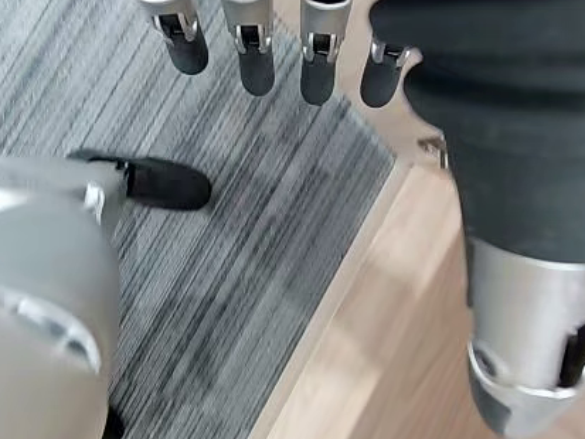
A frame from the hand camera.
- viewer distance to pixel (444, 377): 0.65 m.
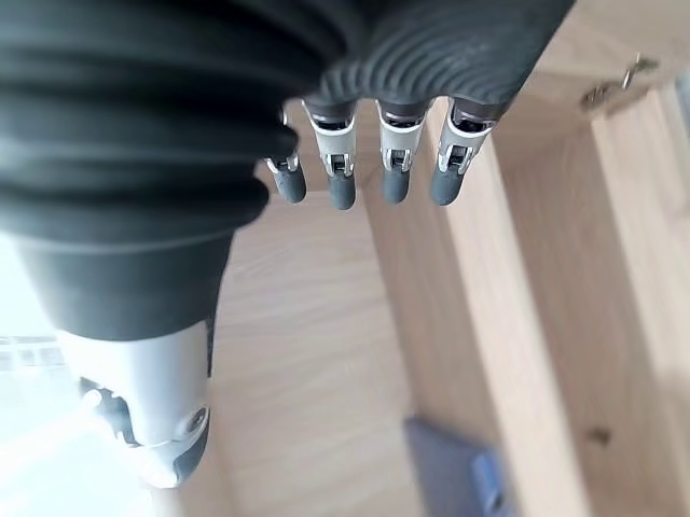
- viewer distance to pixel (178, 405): 0.09 m.
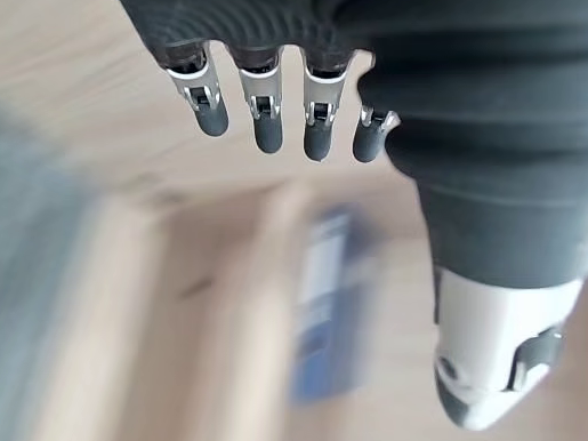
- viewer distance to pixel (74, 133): 0.50 m.
